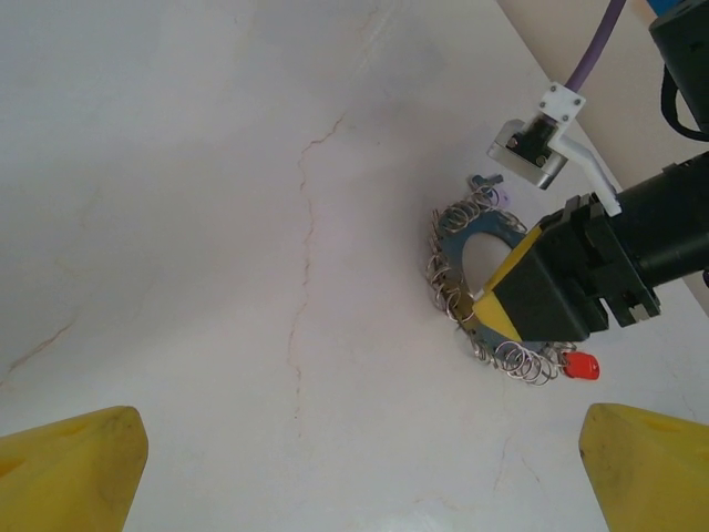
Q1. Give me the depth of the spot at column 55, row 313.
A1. About 7.2 inches.

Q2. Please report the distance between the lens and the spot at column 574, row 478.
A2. About 12.4 inches.

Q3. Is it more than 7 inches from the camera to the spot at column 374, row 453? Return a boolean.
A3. True

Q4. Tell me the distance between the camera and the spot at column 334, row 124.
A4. About 12.6 inches.

